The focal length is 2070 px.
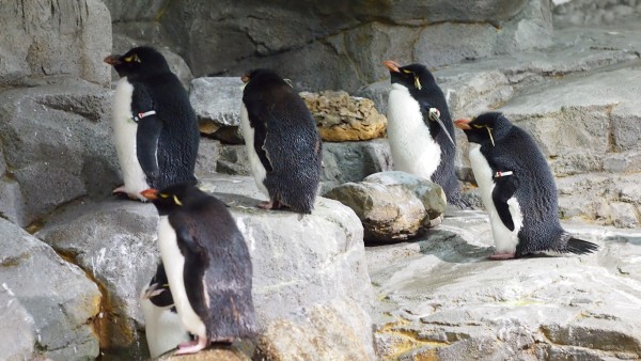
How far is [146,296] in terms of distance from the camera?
8274mm

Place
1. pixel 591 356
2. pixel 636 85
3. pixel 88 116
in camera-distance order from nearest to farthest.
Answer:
pixel 591 356
pixel 88 116
pixel 636 85

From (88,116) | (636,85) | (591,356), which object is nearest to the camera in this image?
(591,356)

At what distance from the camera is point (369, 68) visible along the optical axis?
53.7ft

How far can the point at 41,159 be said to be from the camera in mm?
10666

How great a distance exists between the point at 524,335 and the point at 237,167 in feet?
15.1

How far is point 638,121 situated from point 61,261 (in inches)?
234

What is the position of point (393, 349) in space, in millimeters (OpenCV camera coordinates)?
(334, 772, 9418)

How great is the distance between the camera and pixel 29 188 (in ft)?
34.5

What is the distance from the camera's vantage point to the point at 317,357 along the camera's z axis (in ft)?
28.2

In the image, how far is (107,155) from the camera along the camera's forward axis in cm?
1113

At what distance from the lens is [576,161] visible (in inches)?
562

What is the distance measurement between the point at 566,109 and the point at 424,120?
1.05 metres

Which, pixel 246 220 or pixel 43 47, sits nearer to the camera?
pixel 246 220

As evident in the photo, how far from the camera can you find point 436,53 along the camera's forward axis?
650 inches

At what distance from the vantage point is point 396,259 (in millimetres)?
11847

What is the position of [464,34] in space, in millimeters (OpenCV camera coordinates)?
(1156, -1173, 16622)

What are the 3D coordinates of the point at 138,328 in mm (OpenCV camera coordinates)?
(-823, 668, 9330)

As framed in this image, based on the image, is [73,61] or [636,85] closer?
[73,61]

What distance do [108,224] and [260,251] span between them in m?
0.75

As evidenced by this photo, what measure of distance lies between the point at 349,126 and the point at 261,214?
4706mm

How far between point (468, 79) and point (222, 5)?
2405 millimetres
